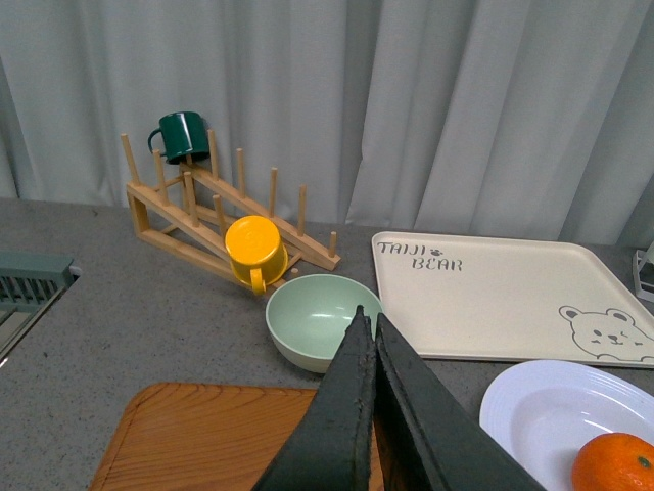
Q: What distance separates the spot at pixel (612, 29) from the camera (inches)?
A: Estimated at 21.9 inches.
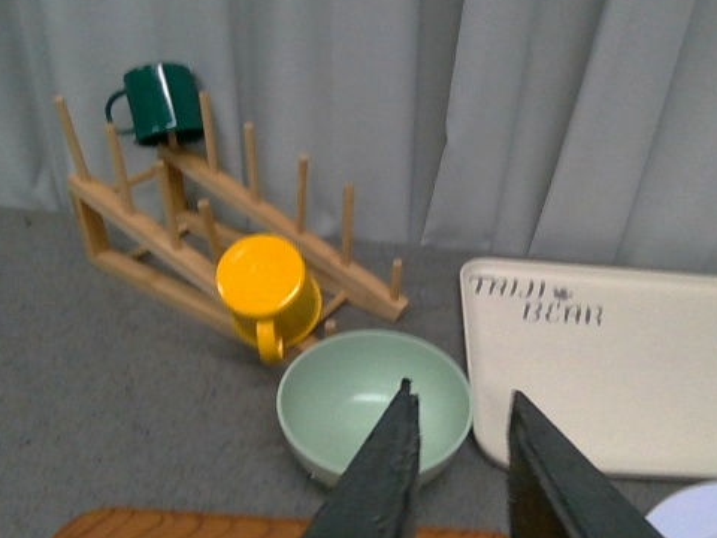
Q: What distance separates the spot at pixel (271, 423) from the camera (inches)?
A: Estimated at 18.2 inches.
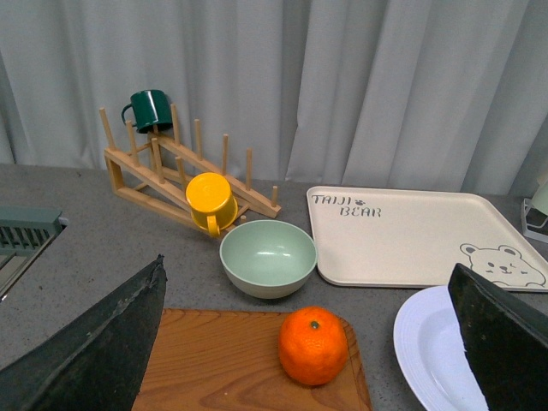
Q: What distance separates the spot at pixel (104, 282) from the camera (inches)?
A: Estimated at 19.1 inches.
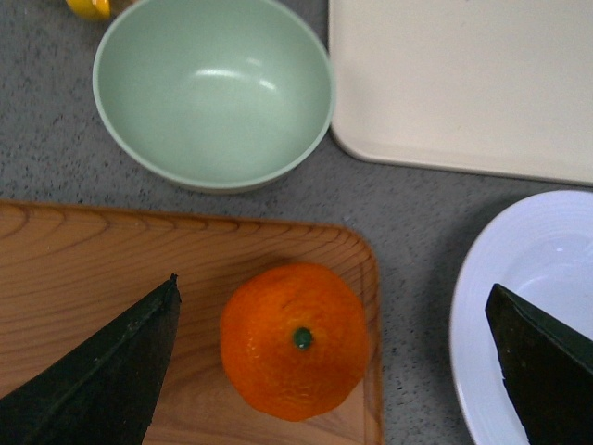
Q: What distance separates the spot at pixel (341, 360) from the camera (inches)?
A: Estimated at 6.2 inches.
